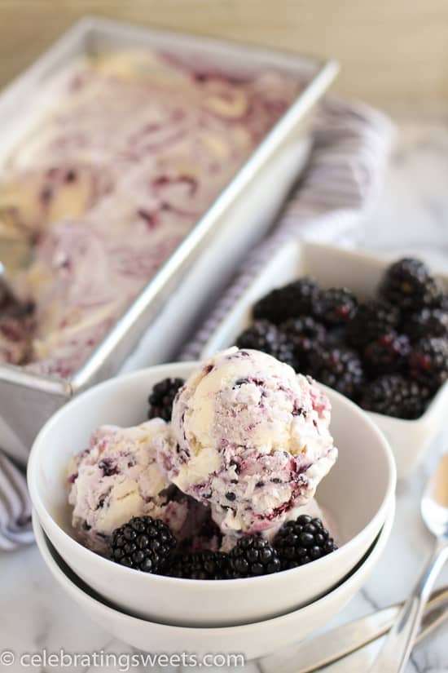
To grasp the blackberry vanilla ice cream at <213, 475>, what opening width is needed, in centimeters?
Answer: Approximately 9.4 cm.
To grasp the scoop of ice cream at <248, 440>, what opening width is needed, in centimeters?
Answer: Approximately 5.9 cm.
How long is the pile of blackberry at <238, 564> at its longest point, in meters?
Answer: Probably 0.077 m.
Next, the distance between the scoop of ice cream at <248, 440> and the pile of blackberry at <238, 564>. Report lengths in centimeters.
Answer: The distance is about 4.1 cm.
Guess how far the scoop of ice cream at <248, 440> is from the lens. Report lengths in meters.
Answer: The camera is 0.434 m from the scoop of ice cream at <248, 440>.
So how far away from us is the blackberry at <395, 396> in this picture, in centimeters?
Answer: 52.7 cm, roughly.
